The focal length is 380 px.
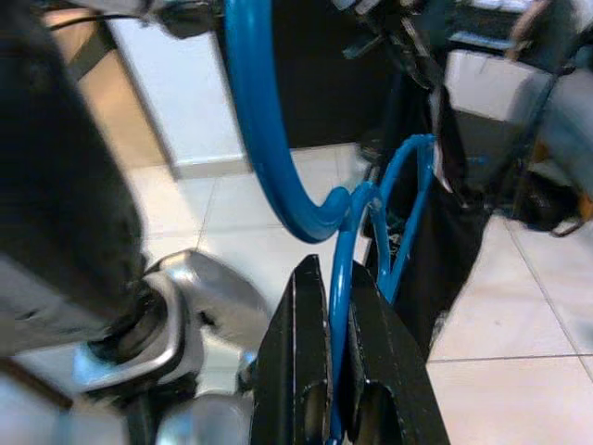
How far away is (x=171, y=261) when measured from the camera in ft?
1.54

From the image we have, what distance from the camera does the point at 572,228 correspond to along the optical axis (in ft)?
3.66

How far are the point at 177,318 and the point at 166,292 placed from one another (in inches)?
1.17

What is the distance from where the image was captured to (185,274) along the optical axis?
1.496 ft

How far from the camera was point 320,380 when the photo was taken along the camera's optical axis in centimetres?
6.4

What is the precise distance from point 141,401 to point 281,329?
13.24 inches

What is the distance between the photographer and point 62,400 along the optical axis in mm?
943

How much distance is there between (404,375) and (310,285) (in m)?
0.03

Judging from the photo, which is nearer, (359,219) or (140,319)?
(359,219)

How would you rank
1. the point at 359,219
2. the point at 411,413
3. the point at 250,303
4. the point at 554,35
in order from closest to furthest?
the point at 411,413 → the point at 359,219 → the point at 250,303 → the point at 554,35

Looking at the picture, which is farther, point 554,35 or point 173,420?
point 554,35

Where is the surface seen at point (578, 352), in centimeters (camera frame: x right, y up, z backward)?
(71.5, -34.7, -90.8)

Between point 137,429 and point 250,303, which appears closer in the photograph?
point 137,429

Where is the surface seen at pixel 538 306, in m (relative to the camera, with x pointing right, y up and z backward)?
(0.673, -0.253, -0.992)

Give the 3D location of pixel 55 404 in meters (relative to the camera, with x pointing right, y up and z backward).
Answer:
(-0.591, -0.484, -0.940)

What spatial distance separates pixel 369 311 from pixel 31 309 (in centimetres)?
21.8

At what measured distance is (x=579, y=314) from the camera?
960mm

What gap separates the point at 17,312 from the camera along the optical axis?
0.21 meters

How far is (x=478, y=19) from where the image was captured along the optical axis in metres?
0.95

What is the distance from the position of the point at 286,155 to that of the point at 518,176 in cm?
108.4

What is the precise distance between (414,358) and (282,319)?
27 mm

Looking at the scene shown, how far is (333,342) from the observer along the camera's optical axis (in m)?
0.07

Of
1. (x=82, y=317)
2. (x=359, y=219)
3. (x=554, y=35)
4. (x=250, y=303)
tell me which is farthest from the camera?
(x=554, y=35)
